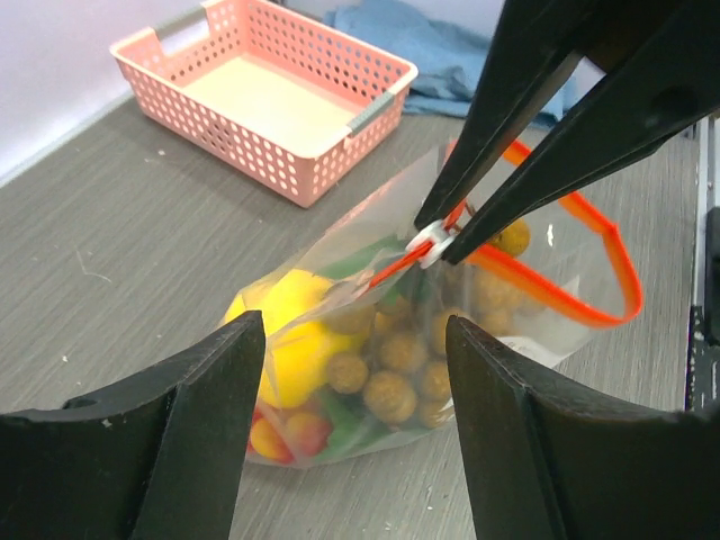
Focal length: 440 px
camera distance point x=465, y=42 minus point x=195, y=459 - 57.3 centimeters
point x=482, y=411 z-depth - 10.7 centimeters
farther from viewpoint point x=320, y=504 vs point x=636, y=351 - Point x=636, y=351
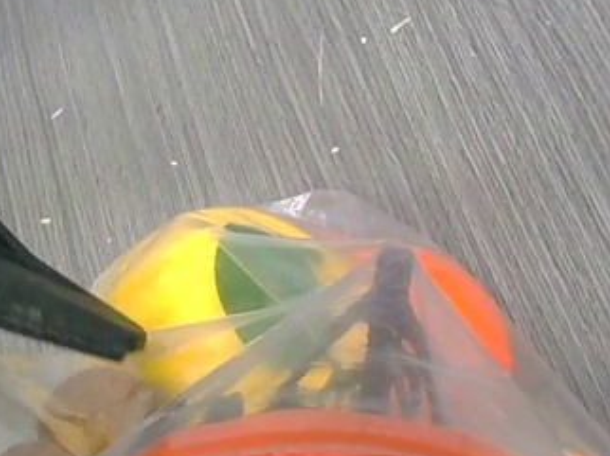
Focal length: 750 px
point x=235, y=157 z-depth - 33.8 centimeters
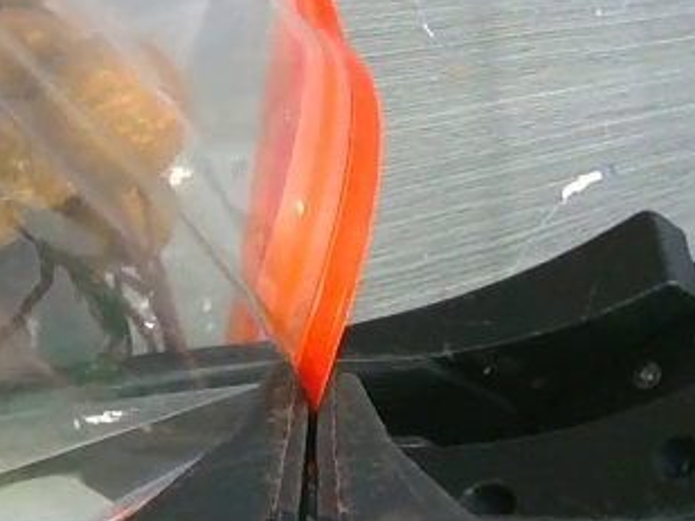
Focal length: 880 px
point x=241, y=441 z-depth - 10.7 centimeters
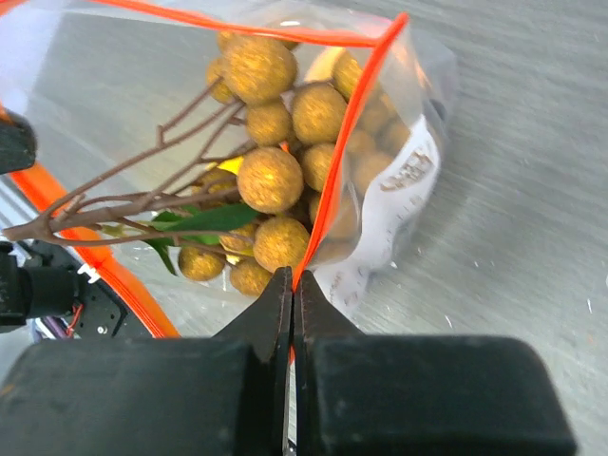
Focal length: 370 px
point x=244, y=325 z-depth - 8.8 centimeters
